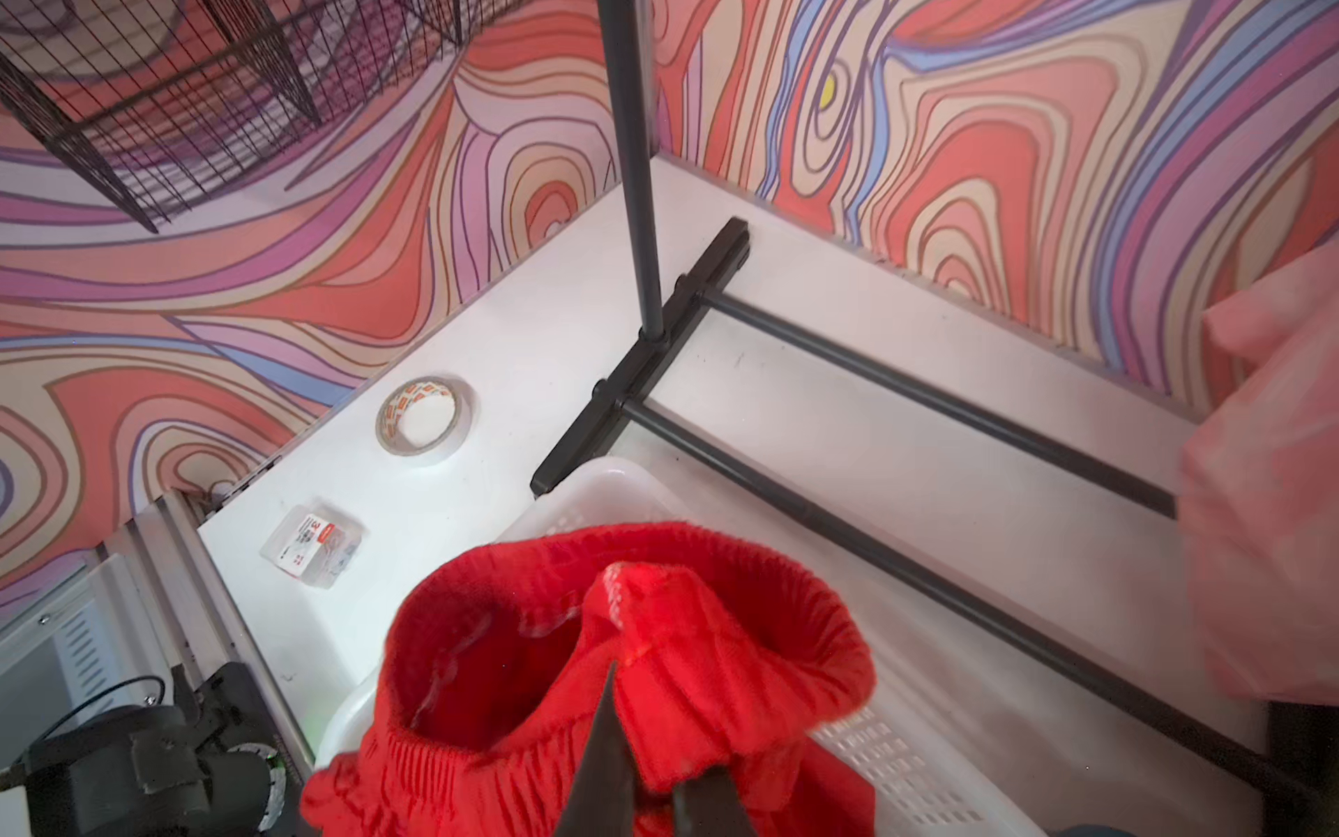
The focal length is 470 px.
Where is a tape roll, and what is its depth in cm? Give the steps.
Pixel: (420, 437)
Opposite edges: (375, 421), (469, 421)
Span in pixels = 469 − 375 = 94 px
True span ≈ 10.4 cm
Depth = focal length × true span ÷ span in pixels = 470 × 10.4 ÷ 94 = 52.0 cm
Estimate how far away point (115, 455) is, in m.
0.44
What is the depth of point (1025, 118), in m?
0.43
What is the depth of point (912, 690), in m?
0.36
